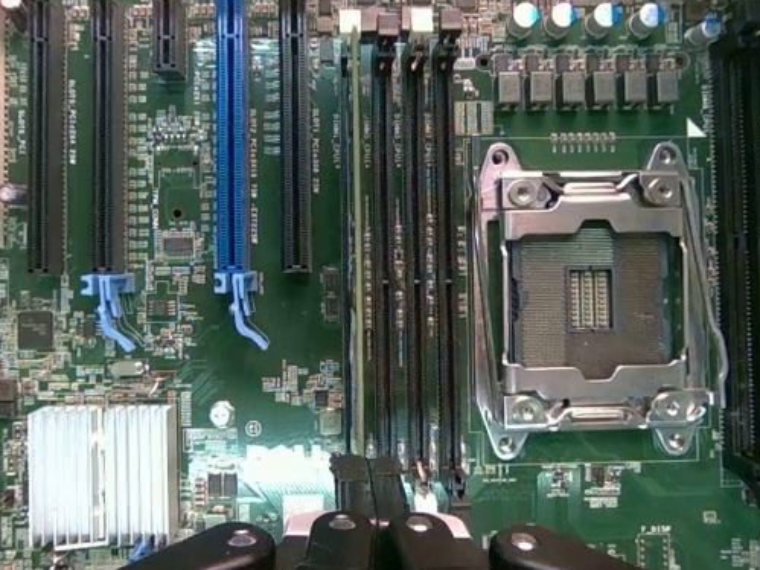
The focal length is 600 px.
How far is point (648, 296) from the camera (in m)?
0.197
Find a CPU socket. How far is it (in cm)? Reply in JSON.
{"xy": [591, 284], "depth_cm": 19.8}
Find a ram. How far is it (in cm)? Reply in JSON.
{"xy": [357, 238], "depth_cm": 19.5}
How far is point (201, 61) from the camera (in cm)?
20.2
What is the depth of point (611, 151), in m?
0.201
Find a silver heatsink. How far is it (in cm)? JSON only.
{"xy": [102, 473], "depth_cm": 18.8}
